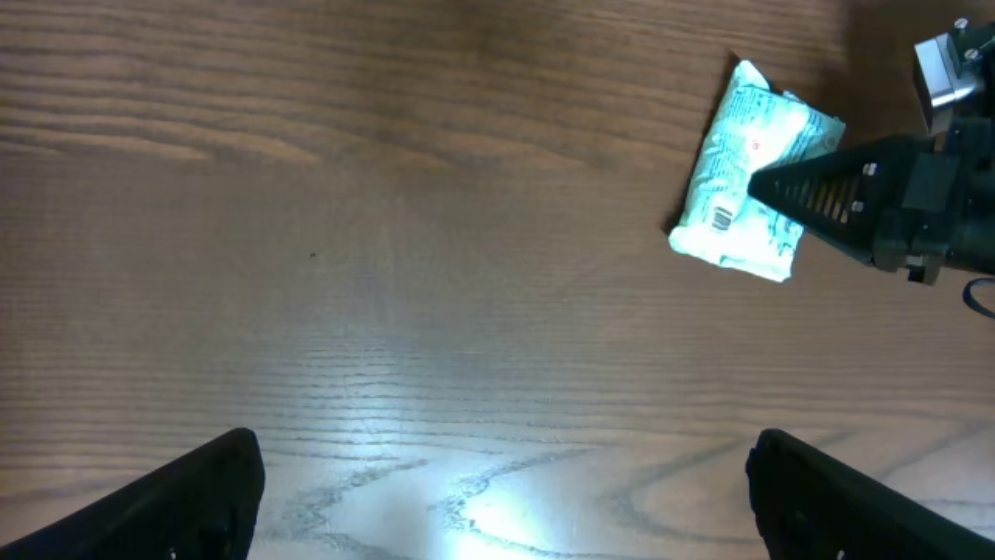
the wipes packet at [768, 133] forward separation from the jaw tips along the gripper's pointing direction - 9.9 inches.
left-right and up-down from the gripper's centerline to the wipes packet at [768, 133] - Right: 6.6 inches; up: 0.7 inches.
